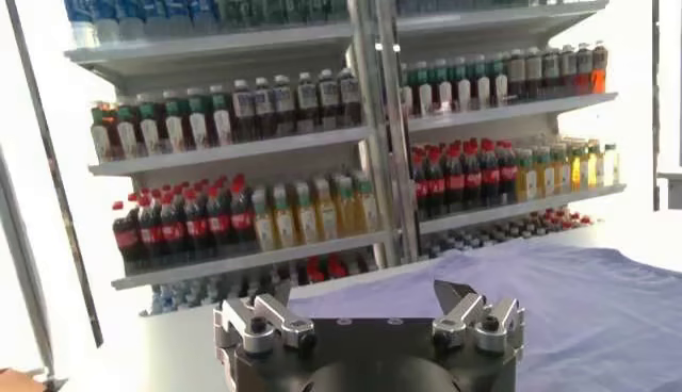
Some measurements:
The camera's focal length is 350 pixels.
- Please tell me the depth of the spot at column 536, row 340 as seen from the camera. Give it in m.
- ~0.414 m
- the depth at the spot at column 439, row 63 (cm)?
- ~123.1 cm
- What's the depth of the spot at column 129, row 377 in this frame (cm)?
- ~45.3 cm
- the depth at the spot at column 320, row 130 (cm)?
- ~118.3 cm
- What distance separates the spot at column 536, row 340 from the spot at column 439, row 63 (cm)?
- ~105.0 cm
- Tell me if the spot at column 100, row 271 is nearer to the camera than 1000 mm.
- No
